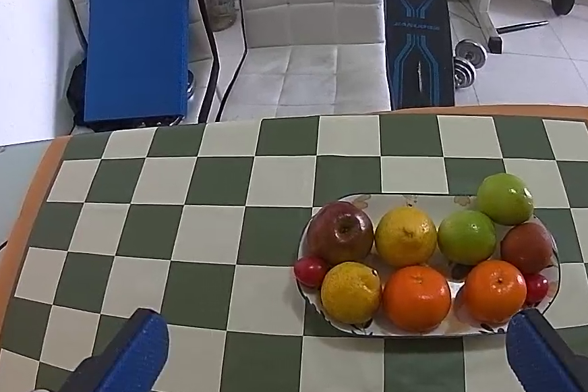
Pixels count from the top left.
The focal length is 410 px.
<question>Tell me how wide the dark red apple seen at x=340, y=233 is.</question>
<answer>6.2 cm</answer>
